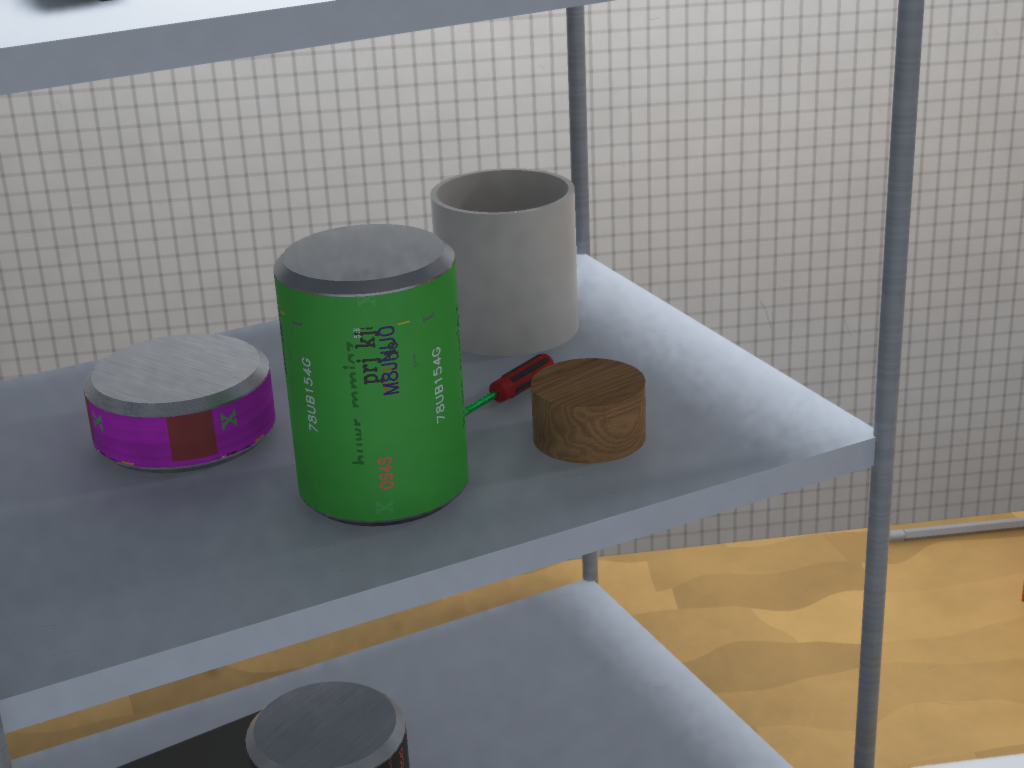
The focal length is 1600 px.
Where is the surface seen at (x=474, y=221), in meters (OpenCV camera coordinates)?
(-0.019, -0.080, 0.791)

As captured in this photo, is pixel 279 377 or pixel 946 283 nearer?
pixel 279 377

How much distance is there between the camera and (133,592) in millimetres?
630

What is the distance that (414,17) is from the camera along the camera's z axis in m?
0.55

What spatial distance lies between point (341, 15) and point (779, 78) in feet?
2.50

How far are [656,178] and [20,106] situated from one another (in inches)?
19.03

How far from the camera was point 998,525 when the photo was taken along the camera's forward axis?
1101 millimetres

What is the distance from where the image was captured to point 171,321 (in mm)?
1256

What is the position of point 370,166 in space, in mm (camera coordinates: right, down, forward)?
(-108, -166, 1225)

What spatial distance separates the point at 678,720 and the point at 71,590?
0.40 meters

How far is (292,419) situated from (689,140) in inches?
25.92

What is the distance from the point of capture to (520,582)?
1073 mm

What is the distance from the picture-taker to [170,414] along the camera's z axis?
703 mm

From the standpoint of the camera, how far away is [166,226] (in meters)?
1.22

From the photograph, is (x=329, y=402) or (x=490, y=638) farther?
(x=490, y=638)

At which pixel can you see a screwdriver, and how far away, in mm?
(512,382), 768 mm

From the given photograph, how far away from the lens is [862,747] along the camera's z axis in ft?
2.60

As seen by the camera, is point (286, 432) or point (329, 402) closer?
point (329, 402)

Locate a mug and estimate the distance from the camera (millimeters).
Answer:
(511,258), 797 millimeters
